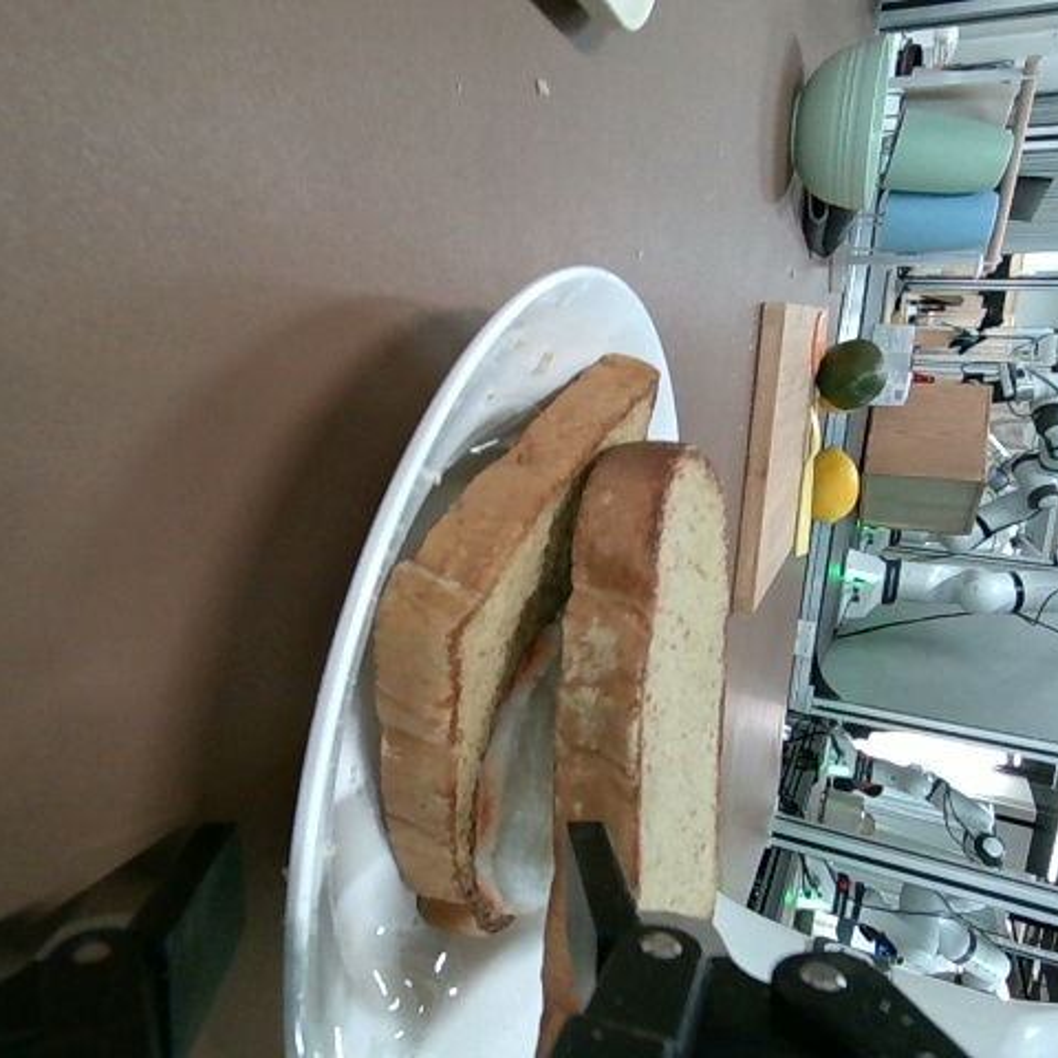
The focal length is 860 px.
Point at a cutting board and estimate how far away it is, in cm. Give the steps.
Location: (781, 441)
Edges: (766, 592), (795, 305)
Size in the image = √((795 - 766)² + (592 - 305)²) = 288 px
Real size ≈ 24.2 cm
Distance = focal length × real size / size in the image = 860 × 24.2 / 288 = 72.3 cm
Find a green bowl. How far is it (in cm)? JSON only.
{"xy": [838, 109], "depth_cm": 60.2}
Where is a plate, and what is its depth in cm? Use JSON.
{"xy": [378, 986], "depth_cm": 19.5}
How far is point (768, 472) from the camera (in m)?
0.646
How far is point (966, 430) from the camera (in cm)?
255.6
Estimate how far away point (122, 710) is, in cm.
13.3
